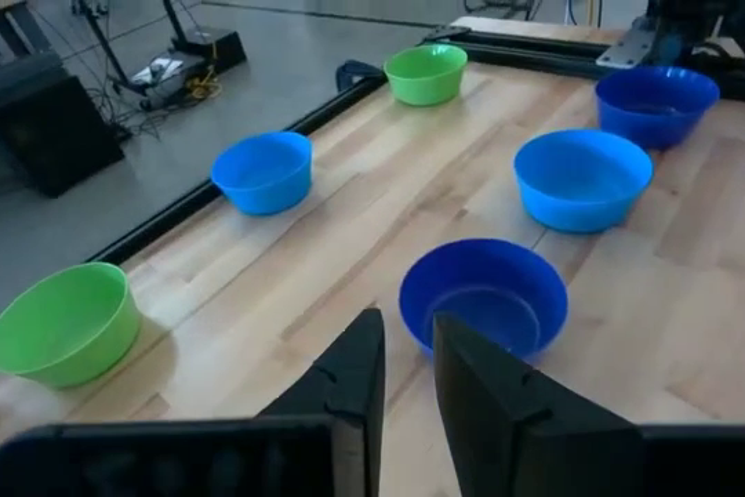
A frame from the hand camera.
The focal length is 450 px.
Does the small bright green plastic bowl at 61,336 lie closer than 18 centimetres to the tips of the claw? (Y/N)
N
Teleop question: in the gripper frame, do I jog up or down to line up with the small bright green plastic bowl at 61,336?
down
